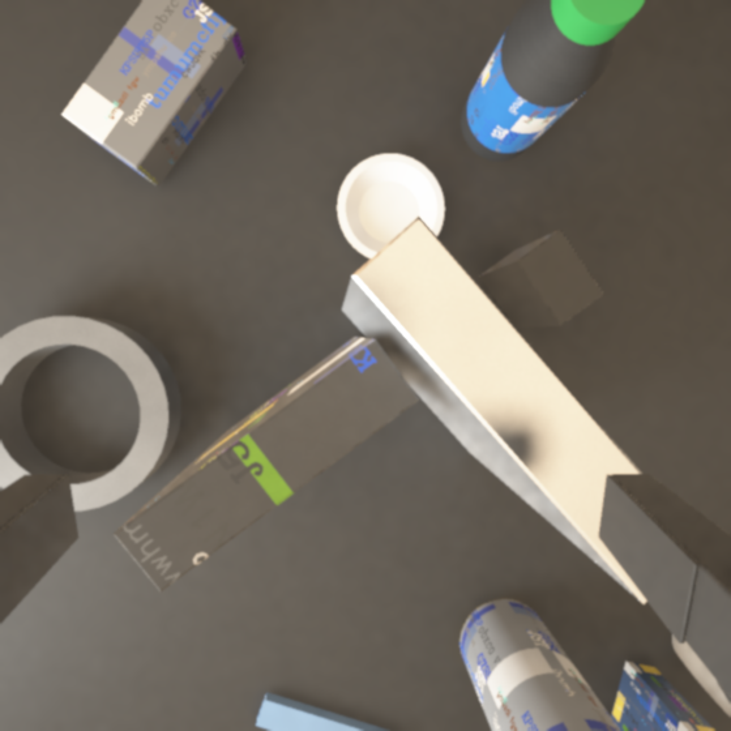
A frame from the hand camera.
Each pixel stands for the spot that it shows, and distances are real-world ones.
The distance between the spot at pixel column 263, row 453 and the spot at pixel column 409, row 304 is 6.0 centimeters.
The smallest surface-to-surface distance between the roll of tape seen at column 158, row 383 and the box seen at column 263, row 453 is 2.8 centimeters.
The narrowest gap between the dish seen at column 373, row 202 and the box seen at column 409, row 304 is 1.3 centimeters.
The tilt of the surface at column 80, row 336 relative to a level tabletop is 0°.
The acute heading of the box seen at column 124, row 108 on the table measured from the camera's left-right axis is 54°.
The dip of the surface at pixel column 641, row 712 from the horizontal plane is 90°.
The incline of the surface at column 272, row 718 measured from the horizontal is 0°.
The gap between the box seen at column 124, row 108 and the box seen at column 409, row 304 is 12.5 centimeters.
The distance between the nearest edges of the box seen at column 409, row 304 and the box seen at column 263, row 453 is 0.5 centimeters.
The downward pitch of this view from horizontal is 85°.
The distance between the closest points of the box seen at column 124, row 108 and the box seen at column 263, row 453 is 13.5 centimeters.
